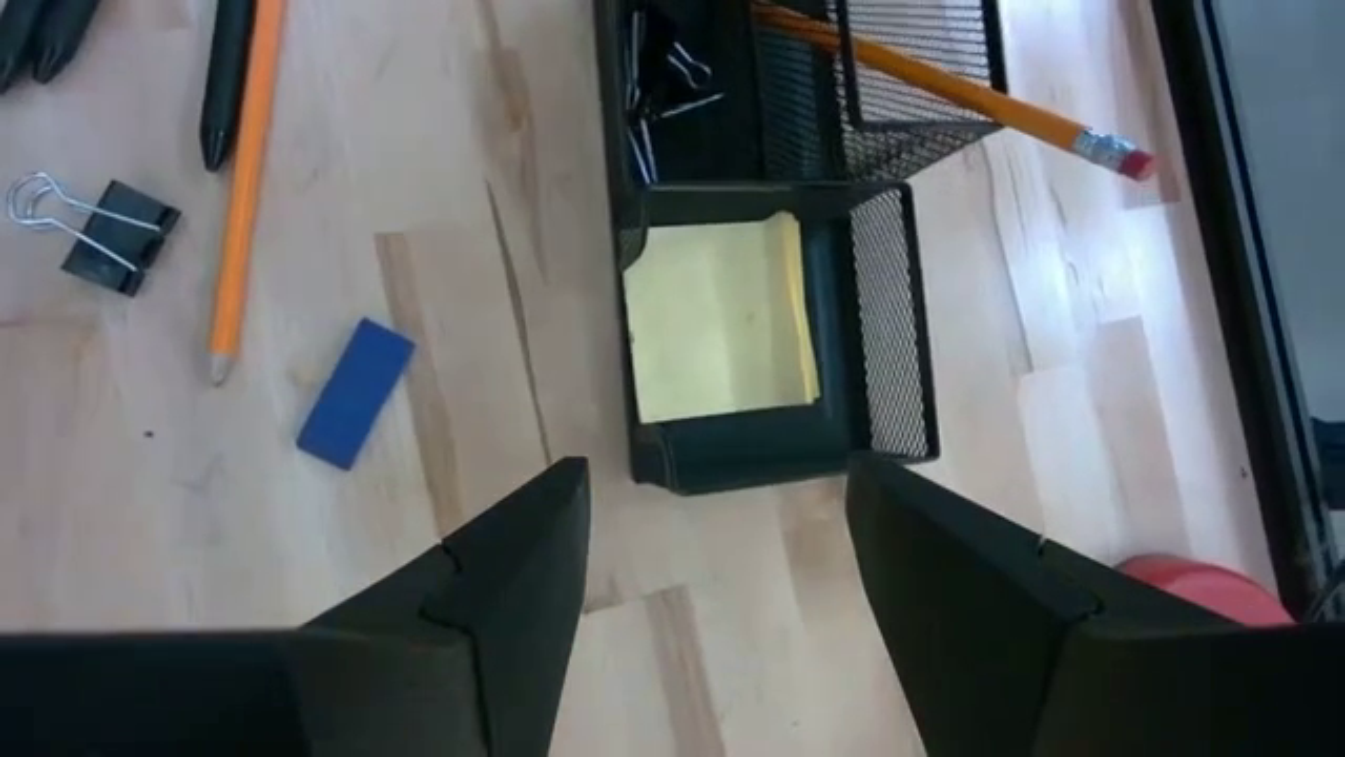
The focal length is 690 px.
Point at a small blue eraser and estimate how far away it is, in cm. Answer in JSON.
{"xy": [354, 394], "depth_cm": 23.6}
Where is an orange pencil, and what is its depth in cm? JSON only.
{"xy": [249, 179], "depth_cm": 23.2}
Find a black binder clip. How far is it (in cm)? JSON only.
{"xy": [106, 228], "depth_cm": 21.7}
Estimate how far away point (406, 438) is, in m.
0.25
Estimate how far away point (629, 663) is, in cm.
26.3
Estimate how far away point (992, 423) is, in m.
0.32
